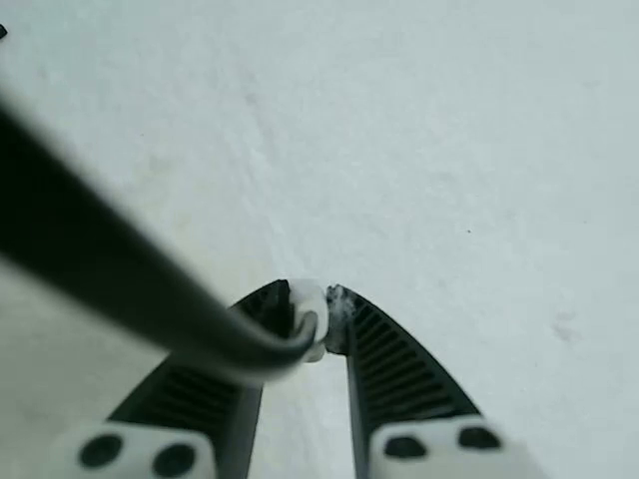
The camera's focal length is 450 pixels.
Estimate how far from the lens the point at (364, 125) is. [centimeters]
22.3 cm

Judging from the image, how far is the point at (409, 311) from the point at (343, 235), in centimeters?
4.6 cm

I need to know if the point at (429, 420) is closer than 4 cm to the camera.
nope

